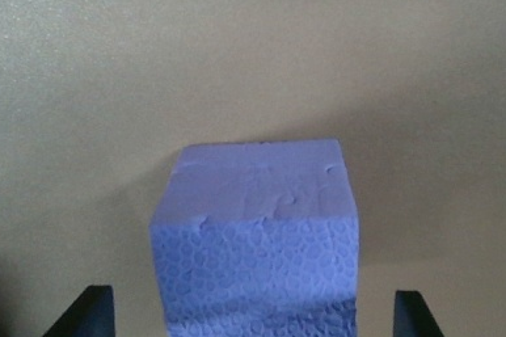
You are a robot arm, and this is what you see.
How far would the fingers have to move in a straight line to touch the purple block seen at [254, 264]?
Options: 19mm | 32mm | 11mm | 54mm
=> 32mm
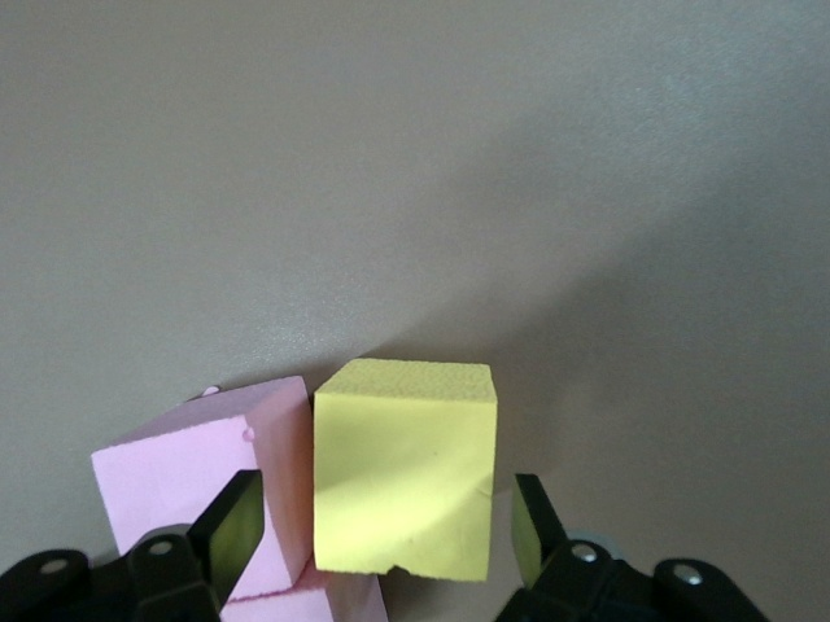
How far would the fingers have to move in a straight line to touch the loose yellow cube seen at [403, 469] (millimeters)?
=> 13mm.
